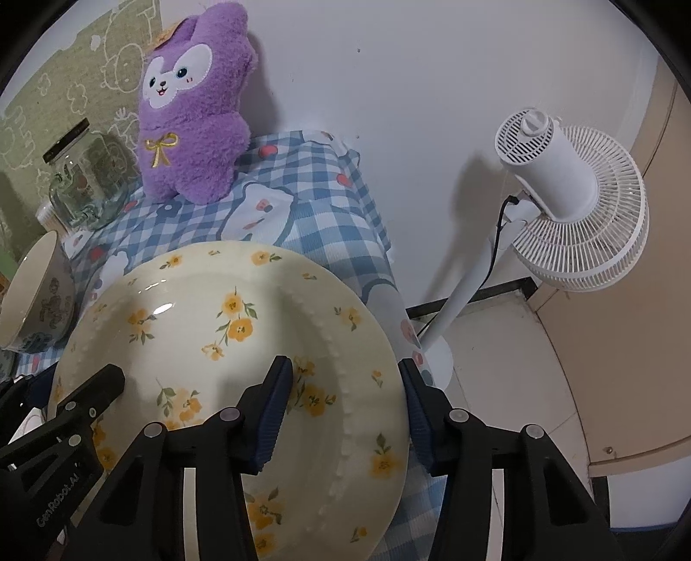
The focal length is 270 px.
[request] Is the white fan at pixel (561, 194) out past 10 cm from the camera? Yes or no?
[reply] Yes.
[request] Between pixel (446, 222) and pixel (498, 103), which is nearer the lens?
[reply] It's pixel (498, 103).
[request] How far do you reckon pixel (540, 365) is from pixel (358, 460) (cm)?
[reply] That's roughly 111.7 cm.
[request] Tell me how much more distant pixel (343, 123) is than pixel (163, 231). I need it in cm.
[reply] 10.5 cm more distance.
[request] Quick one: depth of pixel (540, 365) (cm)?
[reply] The camera is 83.7 cm from pixel (540, 365).
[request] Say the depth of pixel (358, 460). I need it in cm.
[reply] Pixel (358, 460) sits about 8.4 cm away.
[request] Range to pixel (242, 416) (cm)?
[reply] That's 7.4 cm.
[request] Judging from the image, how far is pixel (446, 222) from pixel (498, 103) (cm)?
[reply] Straight line: 29.3 cm.
